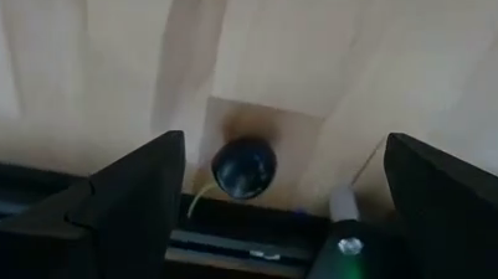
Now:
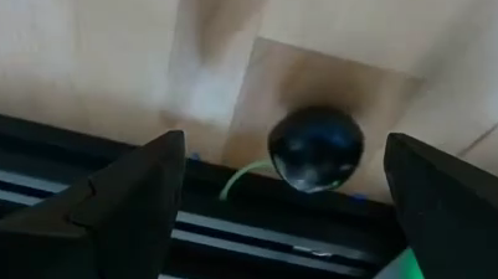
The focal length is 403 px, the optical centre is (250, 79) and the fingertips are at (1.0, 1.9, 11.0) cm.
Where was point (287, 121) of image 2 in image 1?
[225, 149]
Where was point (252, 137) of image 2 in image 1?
[203, 168]
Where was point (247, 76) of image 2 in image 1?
[204, 122]
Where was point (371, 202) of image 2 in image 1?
[307, 215]
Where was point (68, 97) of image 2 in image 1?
[78, 148]
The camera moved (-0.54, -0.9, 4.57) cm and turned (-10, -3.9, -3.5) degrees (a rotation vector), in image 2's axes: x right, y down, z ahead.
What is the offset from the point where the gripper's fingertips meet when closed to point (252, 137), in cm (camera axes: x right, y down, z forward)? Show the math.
Match in image 1: (203, 168)
Lens distortion: small
Without the rotation = (203, 168) rotated by (10, 3.9, 3.5) degrees = (228, 94)
Shift in y = 94 - 137 = -43 px
Pixels from centre = 94 - 79 = 15 px
Depth = (focal length * move down - pixels from centre * move ahead) / shift = (403 * (-0.9) - 15 * 4.57) / (-43) = (-362.7 - 68.55) / (-43) = -431.25 / (-43) = 10.0 cm
Right of the camera = (x - centre x) * depth / focal length = (252 - 250) * 10.0 / 403 = 0.0 cm
Down from the camera = (y - centre y) * depth / focal length = (137 - 79) * 10.0 / 403 = 1.4 cm
Offset = (right, down, depth) - fingertips = (0.0, 1.4, 10.0) - (1.0, 1.9, 11.0) = (-1.0, -0.5, -1.0) cm
Between the fingers? yes
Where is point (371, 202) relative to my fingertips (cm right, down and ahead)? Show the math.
Match in image 1: (307, 215)
Lens distortion: small
Without the rotation = (307, 215) rotated by (10, 3.9, 3.5) degrees = (326, 145)
Shift in y = 145 - 202 = -57 px
Pixels from centre = 145 - 79 = 66 px
Depth = (focal length * move down - pixels from centre * move ahead) / shift = (403 * (-0.9) - 66 * 4.57) / (-57) = (-362.7 - 301.62) / (-57) = -664.32 / (-57) = 11.7 cm
Right of the camera = (x - centre x) * depth / focal length = (371 - 250) * 11.7 / 403 = 3.5 cm
Down from the camera = (y - centre y) * depth / focal length = (202 - 79) * 11.7 / 403 = 3.6 cm
Offset = (right, down, depth) - fingertips = (3.5, 3.6, 11.7) - (1.0, 1.9, 11.0) = (2.5, 1.7, 0.7) cm
Between the fingers? no
